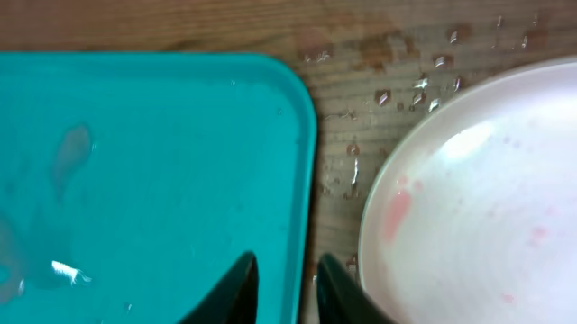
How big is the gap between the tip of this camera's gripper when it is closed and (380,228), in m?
0.084

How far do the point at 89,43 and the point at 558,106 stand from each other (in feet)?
1.050

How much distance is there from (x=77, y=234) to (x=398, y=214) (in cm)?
26.2

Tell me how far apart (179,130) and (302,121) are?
0.310 ft

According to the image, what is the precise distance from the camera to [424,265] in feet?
0.531

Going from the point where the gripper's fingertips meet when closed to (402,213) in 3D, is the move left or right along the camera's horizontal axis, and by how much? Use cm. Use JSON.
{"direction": "right", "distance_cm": 6.4}

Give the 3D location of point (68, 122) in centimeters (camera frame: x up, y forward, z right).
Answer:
(3.3, 25.2, -19.0)

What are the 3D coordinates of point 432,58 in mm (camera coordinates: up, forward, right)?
(58, 163, 82)

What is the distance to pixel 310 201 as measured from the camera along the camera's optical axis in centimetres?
18.9

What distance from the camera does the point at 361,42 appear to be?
0.175 metres

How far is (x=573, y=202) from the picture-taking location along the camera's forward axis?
0.139 m

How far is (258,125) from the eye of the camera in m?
0.196

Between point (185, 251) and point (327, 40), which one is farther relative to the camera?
point (185, 251)

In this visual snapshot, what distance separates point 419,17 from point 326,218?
0.425 ft

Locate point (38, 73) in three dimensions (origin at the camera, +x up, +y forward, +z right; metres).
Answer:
(0.079, 0.262, -0.224)

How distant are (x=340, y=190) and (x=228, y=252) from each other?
0.297 feet

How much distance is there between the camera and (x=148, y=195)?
226 mm

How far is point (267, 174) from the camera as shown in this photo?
19.5 centimetres

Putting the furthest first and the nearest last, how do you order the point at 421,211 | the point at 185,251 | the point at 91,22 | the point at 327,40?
the point at 91,22
the point at 185,251
the point at 327,40
the point at 421,211

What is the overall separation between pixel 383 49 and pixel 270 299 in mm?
174

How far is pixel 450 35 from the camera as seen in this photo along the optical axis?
0.523 ft

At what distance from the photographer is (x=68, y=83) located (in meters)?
0.251

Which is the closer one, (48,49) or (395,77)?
(395,77)

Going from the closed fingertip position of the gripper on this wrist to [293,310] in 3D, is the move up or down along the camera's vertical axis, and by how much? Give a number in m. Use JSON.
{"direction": "down", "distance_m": 0.062}

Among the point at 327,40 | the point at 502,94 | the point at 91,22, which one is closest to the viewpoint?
the point at 502,94

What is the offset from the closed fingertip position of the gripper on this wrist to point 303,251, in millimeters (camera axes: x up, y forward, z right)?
(-23, 90, 11)
